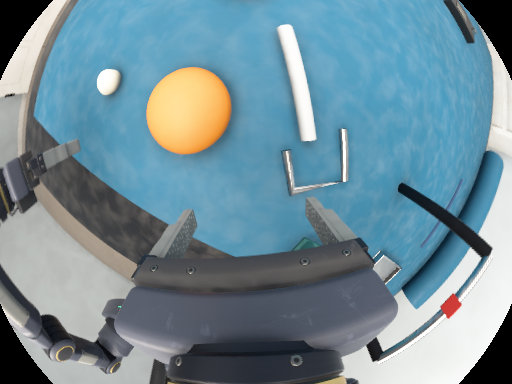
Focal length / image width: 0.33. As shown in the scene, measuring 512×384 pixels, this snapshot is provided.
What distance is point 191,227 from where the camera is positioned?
0.148 metres

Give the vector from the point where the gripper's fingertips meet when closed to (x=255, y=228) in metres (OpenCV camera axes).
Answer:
(0.005, 0.045, 0.135)

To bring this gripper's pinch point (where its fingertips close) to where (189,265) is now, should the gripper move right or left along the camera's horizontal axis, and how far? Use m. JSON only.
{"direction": "left", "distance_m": 0.025}

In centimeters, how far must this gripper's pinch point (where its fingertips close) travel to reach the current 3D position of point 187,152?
12.4

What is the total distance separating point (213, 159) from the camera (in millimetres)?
243

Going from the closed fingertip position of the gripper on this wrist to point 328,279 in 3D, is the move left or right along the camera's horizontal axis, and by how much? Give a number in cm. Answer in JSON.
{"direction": "right", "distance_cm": 3.4}

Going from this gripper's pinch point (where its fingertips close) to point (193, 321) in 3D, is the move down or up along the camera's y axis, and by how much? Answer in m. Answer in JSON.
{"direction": "down", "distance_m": 0.023}

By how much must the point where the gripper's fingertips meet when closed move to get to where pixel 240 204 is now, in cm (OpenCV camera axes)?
(-2.0, 0.1, 11.3)

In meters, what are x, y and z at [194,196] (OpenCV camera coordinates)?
(-0.101, 0.007, 0.265)

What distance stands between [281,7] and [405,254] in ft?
2.484

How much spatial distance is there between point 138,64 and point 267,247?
0.406 meters

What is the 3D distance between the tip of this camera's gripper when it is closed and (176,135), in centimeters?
13.1

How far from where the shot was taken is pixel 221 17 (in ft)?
0.491

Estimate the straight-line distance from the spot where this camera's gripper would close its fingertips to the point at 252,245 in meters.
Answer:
0.173

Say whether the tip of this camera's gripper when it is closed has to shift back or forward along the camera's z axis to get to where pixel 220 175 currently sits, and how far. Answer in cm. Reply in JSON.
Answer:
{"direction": "forward", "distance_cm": 9.1}

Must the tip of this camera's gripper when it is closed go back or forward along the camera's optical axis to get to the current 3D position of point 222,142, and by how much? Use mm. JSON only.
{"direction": "forward", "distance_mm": 71}

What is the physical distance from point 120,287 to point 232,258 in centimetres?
233.4

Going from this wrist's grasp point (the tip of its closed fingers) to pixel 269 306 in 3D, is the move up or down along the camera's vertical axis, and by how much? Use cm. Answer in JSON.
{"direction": "down", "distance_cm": 1.8}

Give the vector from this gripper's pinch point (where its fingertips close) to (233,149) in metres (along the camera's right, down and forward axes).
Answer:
(-0.027, -0.082, 0.076)

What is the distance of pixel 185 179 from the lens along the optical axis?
0.252 m
